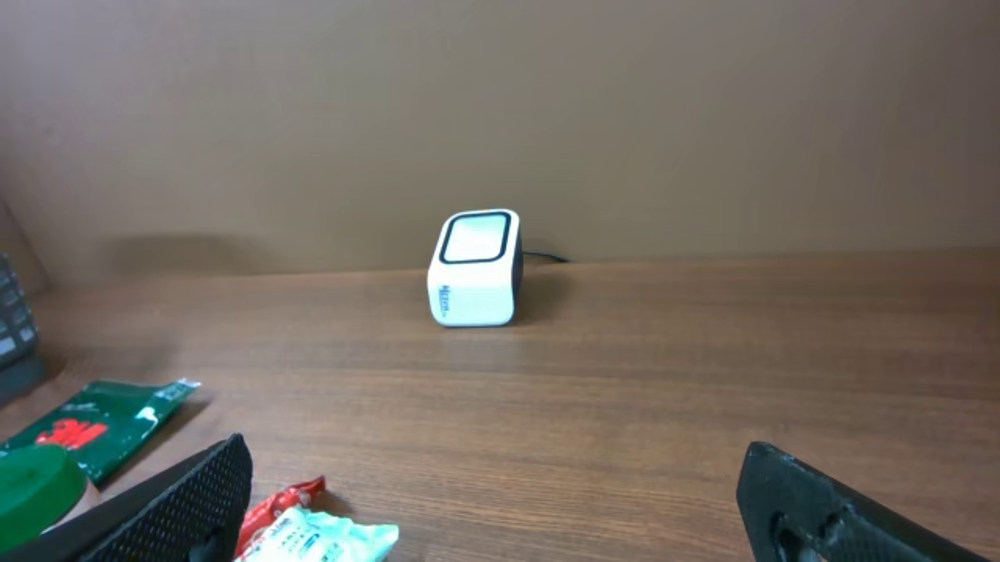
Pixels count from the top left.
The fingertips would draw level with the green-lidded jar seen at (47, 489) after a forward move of 13.1 cm.
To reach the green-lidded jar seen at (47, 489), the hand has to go left.
